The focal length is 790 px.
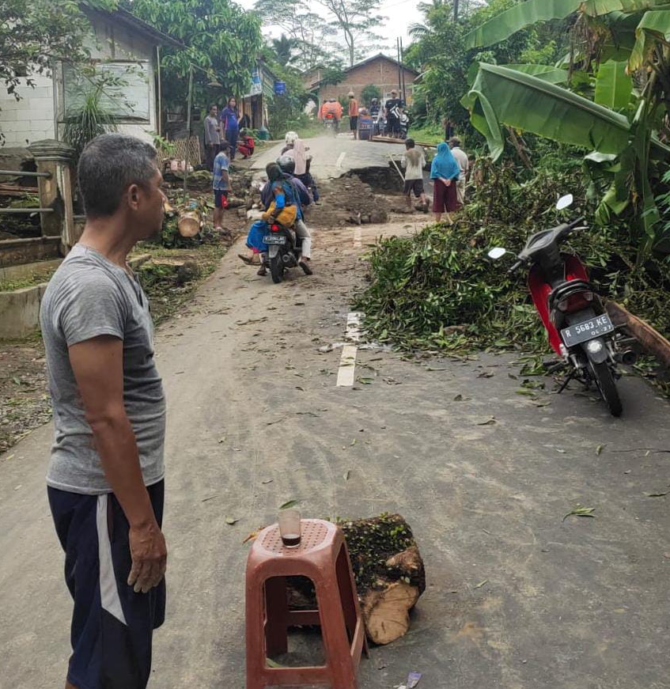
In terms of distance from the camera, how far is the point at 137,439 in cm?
234

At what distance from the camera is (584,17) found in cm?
764

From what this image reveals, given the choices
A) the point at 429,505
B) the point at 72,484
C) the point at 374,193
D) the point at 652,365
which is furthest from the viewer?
the point at 374,193

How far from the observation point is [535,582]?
374cm

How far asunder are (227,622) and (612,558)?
6.28ft

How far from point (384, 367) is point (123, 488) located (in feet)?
18.7

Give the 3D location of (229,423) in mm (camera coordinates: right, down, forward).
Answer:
(-842, 628, 6276)

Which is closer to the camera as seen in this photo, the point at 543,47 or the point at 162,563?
the point at 162,563

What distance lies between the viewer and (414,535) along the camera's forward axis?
14.1ft

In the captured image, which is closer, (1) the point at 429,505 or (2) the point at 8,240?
(1) the point at 429,505

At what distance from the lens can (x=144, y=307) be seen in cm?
241

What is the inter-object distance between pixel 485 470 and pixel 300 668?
251 cm

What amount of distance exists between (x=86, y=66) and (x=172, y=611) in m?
13.1

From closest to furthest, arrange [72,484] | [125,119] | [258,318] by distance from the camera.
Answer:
1. [72,484]
2. [258,318]
3. [125,119]

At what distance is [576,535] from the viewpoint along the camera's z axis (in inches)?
165

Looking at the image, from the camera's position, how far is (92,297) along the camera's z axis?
2.10 metres

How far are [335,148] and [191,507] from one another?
25.1 m

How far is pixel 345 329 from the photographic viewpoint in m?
9.41

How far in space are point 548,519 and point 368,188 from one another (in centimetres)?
1898

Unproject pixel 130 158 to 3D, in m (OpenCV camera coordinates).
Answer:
(-0.59, -0.53, 2.28)

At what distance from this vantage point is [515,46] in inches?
865

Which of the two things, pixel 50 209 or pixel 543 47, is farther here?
pixel 543 47

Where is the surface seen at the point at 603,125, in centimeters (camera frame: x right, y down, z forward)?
(259, -211, 763)
